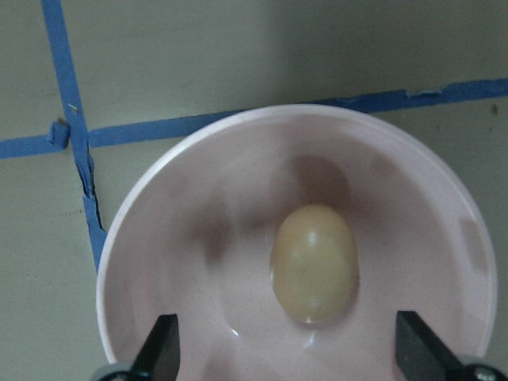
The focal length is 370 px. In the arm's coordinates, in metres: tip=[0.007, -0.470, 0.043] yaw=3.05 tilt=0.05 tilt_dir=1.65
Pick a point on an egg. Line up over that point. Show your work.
Egg: pixel (315, 264)
Spot straight below the gripper: (281, 307)
Gap right in the image ≈ 0.015 m
Gap up in the image ≈ 0.022 m
Image right, in the arm's axes = (cos(yaw), sin(yaw)) = (cos(3.05), sin(3.05)) = (-0.996, 0.091)
Image up, in the arm's axes = (-sin(yaw), cos(yaw)) = (-0.091, -0.996)
Move = gap right · image right + gap up · image up = 0.015 · (-0.996, 0.091) + 0.022 · (-0.091, -0.996) = (-0.017, -0.021) m
Target = tip + move = (0.007, -0.470) + (-0.017, -0.021) = (-0.010, -0.491) m
Length of the move = √((-0.017)² + (-0.021)²) = 0.027 m
Lined up before moving (within 0.02 m)? 0.027 ≥ 0.02, so no
